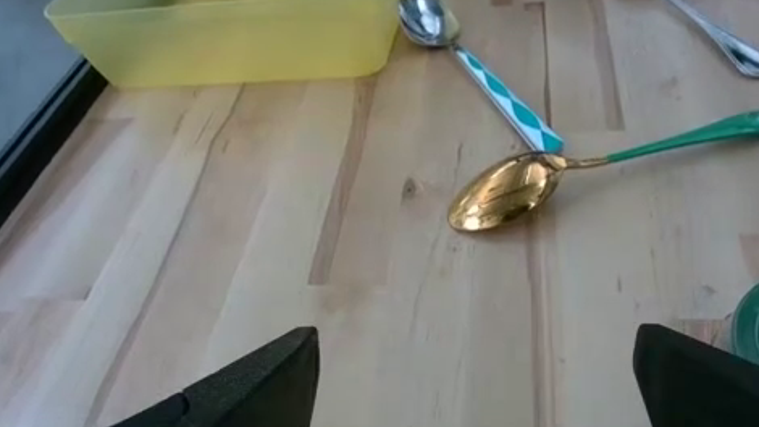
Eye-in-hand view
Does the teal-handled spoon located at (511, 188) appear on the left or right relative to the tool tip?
right
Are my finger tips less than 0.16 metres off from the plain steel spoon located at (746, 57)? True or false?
false
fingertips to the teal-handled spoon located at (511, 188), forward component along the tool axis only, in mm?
approximately 180 millimetres
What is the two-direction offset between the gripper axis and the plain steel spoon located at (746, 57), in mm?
189 millimetres right and 61 millimetres up
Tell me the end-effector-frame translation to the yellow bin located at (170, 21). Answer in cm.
19.3 centimetres left, 8.5 centimetres up and 29.8 centimetres forward
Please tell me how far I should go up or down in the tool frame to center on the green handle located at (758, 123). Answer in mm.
26 millimetres up
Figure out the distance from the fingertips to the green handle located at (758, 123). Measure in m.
approximately 0.262 metres
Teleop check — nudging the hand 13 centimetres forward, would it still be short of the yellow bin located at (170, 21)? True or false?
true
